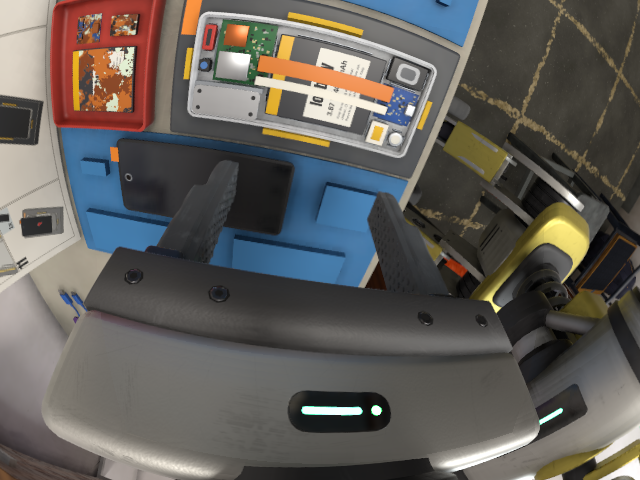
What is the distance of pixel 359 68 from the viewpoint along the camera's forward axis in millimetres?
164

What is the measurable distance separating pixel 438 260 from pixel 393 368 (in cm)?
57.4

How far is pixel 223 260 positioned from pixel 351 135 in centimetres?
19.1

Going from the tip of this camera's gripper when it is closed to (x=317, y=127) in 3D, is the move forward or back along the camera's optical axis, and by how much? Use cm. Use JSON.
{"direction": "forward", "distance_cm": 4.4}

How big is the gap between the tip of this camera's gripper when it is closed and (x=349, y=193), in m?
0.101

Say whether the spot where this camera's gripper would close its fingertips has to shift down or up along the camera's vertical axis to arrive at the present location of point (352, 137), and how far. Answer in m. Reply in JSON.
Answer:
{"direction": "up", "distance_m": 0.050}

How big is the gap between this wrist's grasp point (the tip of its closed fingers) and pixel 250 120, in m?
0.079

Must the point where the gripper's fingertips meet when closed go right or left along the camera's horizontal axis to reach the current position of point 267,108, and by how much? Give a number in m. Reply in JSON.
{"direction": "left", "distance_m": 0.029}

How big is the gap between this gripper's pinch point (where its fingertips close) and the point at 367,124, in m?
0.082

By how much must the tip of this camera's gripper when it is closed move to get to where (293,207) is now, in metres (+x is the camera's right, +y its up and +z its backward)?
(-0.017, 0.004, -0.110)

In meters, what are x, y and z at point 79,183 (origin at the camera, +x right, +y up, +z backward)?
(-0.258, 0.061, -0.225)

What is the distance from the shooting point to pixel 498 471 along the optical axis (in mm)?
190

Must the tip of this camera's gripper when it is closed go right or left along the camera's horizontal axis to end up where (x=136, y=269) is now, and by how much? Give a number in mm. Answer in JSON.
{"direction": "left", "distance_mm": 35}

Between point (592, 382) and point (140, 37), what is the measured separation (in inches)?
18.18

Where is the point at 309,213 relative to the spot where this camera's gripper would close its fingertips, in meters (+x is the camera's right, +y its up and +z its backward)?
(-0.003, -0.001, -0.115)

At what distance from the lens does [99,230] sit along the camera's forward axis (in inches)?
10.04

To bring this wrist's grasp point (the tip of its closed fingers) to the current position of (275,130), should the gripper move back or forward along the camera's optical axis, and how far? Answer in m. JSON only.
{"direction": "forward", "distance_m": 0.041}

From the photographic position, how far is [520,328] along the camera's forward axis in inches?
10.66

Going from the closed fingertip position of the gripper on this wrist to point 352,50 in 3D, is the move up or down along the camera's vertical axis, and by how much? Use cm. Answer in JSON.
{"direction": "up", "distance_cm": 9.8}

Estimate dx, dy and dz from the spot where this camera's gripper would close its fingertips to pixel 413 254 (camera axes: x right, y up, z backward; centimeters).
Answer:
(4.5, -3.2, 3.9)
